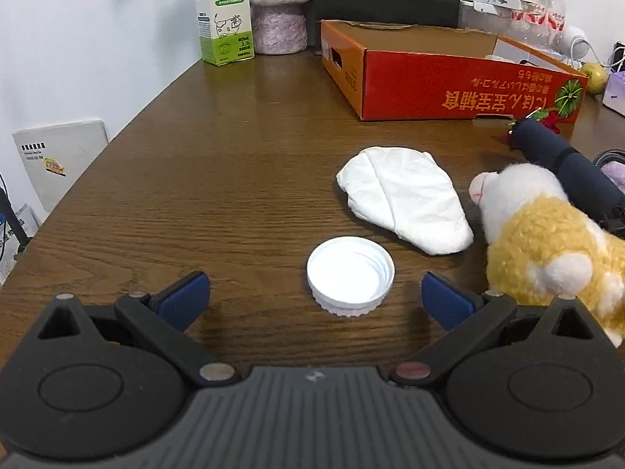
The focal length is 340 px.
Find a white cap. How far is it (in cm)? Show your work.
Location: (350, 275)
Endpoints: (306, 276), (394, 276)
Span in the image = 394 - 306 = 88 px
Real span: about 4.1 cm
Depth = focal length * real span / span in the image = 340 * 4.1 / 88 = 15.8 cm
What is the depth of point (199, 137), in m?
0.301
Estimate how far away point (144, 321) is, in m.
0.076
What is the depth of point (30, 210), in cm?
93.5
